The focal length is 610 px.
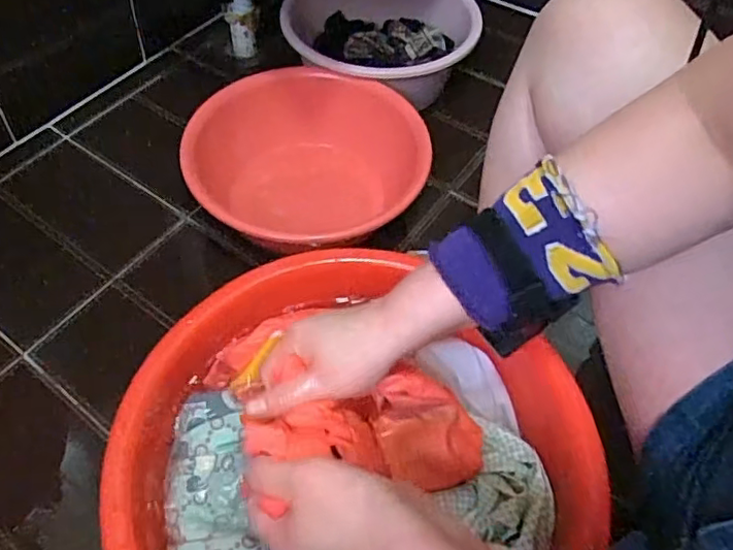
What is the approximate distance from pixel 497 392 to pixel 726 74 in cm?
30.2

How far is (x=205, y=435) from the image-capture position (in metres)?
0.489

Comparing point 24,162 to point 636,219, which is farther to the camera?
point 24,162

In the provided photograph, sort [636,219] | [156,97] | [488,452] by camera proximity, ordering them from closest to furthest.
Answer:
[636,219] → [488,452] → [156,97]

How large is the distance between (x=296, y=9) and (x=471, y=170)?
420mm

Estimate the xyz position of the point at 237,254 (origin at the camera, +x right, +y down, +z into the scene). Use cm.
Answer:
(-20.0, -3.4, 92.3)

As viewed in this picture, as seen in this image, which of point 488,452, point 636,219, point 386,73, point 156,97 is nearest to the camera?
point 636,219

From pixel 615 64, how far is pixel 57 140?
928mm

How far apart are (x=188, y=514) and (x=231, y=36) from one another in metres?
0.936

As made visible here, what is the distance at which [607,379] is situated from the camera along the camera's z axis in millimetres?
530

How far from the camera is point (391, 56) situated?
3.489ft

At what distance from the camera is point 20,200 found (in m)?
0.978

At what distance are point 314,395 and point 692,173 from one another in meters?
0.267

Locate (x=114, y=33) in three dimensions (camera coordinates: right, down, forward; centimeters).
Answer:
(-49.9, -47.8, 113.1)

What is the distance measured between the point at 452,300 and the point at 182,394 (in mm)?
249

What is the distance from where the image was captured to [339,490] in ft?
1.148

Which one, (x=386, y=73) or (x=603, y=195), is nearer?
(x=603, y=195)

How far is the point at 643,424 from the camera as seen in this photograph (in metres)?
0.496

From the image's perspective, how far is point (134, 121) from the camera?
108.9 cm

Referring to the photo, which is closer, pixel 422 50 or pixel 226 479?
pixel 226 479

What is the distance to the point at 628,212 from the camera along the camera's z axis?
367 millimetres

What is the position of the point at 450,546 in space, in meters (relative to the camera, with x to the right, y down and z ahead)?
(0.039, 0.130, 0.318)

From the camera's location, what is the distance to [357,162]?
980 mm
